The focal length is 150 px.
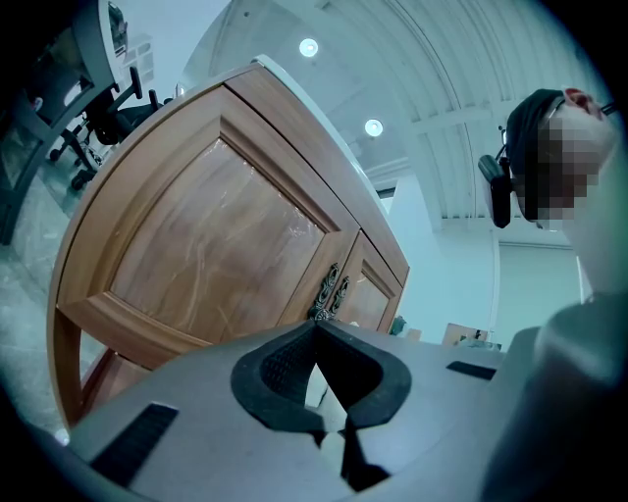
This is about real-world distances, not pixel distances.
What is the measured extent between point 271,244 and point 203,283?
81 mm

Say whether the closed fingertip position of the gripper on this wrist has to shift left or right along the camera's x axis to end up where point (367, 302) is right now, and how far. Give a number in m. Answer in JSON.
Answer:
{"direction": "right", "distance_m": 0.104}

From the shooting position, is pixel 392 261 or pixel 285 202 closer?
pixel 285 202

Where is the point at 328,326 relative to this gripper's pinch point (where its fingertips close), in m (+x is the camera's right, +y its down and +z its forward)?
(0.002, -0.002, -0.015)

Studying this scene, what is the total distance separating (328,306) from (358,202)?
17.6 centimetres

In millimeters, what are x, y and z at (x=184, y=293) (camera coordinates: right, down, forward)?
(-120, 40, 110)

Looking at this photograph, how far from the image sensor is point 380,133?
360.5cm

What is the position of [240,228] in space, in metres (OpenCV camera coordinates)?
(-0.075, -0.022, 0.142)

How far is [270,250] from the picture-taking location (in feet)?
0.54

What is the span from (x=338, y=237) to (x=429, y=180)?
2690 mm

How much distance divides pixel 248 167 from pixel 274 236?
0.273ft

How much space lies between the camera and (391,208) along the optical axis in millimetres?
3797

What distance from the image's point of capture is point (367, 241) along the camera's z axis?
0.864 ft

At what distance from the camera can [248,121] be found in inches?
4.86

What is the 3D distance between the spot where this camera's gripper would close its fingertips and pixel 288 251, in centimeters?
9.3

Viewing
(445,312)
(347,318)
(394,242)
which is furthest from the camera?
(445,312)

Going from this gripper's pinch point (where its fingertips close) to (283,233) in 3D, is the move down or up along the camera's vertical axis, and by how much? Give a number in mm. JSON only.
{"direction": "up", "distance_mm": 73}

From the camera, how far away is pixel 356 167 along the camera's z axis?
0.24m

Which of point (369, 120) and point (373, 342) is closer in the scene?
point (373, 342)

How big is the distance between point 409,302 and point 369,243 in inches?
108.68

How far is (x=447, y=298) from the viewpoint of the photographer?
1904 millimetres

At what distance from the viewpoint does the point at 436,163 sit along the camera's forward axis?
1.79m

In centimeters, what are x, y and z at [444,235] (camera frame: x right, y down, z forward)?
(265.9, -29.6, 244.7)

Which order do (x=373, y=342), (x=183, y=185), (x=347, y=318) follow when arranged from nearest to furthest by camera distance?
(x=373, y=342) < (x=183, y=185) < (x=347, y=318)

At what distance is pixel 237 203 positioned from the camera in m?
0.14

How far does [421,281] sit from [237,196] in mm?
3084

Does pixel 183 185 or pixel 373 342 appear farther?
pixel 183 185
